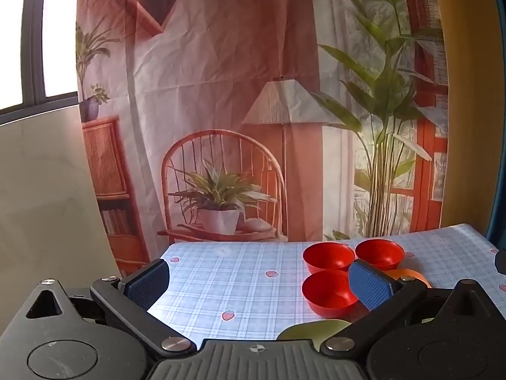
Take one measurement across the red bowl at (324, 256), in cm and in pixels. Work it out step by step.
Real size ~ 12.2 cm
Edges: (303, 259), (354, 254)
Size in pixels = sqrt((354 - 303)**2 + (259 - 254)**2) = 51 px
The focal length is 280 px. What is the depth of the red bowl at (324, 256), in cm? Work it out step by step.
Distance from the camera = focal length * real size / size in pixels = 280 * 12.2 / 51 = 67.0 cm
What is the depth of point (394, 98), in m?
0.709
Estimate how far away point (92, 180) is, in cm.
109.7
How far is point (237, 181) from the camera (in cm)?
91.5
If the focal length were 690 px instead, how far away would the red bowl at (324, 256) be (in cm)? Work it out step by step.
Distance from the camera = focal length * real size / size in pixels = 690 * 12.2 / 51 = 165.1 cm
